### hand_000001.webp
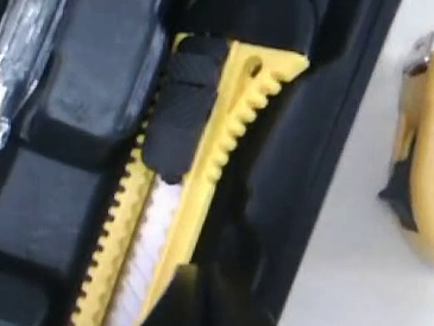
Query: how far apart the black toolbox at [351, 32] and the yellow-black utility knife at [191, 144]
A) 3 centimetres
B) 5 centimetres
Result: B)
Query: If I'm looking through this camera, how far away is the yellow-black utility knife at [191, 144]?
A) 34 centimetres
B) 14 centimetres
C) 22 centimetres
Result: B)
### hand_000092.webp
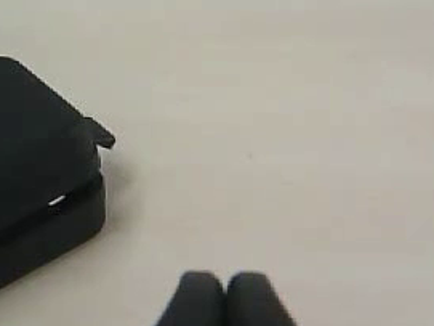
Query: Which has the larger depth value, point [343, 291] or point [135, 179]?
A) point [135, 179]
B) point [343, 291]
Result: A)
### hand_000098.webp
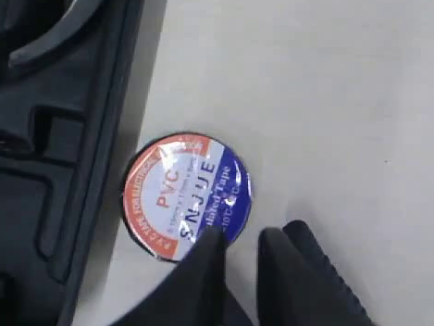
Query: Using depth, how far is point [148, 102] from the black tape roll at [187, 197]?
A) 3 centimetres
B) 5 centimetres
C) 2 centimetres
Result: B)
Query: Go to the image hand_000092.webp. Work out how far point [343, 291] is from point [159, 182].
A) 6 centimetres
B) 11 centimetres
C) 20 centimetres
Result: B)
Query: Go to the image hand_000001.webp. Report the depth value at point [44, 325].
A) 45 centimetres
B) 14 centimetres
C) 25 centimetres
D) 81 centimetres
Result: B)
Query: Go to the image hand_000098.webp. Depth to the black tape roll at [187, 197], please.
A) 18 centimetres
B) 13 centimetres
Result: A)
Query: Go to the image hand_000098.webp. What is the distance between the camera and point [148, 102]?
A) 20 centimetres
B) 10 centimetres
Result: A)
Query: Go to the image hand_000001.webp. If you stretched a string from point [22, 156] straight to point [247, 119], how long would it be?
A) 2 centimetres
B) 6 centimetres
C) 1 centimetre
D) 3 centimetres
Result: B)
